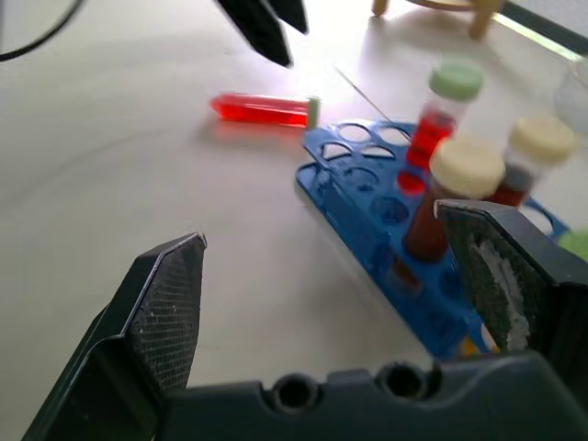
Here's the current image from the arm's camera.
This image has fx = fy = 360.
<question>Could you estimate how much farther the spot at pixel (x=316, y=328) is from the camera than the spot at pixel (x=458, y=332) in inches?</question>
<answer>1.4</answer>
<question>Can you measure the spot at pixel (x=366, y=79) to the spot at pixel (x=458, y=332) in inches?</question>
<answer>14.5</answer>
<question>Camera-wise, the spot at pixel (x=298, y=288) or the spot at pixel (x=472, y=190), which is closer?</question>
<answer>spot at pixel (x=472, y=190)</answer>
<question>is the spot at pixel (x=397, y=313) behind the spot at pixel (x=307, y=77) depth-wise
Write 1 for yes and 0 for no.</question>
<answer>0</answer>
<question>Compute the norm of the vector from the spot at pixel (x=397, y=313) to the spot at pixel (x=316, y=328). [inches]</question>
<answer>2.4</answer>
